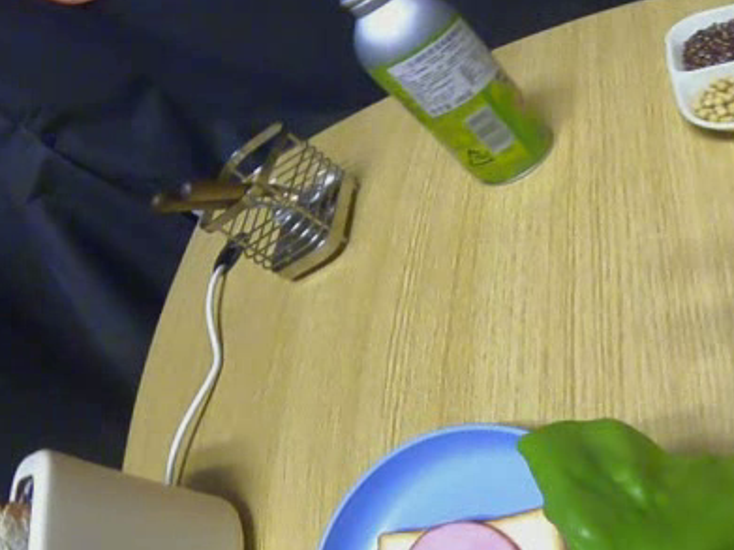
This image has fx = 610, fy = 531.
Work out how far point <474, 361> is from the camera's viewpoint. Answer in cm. 34.5
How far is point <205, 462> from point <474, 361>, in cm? 28.7
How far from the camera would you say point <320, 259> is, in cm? 51.2
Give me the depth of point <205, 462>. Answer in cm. 50.5
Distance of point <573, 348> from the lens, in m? 0.301
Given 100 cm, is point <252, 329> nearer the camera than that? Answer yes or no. yes
